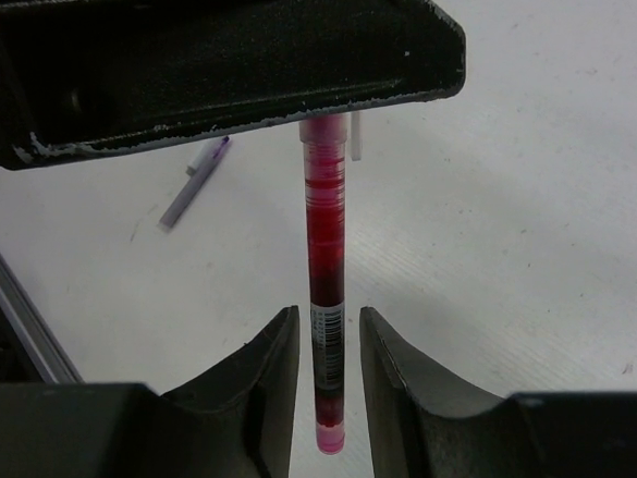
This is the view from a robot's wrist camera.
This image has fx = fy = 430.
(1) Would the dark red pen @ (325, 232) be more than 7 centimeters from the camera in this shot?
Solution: yes
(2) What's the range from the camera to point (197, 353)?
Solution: about 33.9 centimeters
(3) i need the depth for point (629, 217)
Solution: about 26.5 centimeters
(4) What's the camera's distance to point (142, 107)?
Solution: about 7.6 centimeters
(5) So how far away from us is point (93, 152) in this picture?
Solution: about 7.7 centimeters
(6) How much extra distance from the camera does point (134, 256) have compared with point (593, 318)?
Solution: about 14.6 centimeters
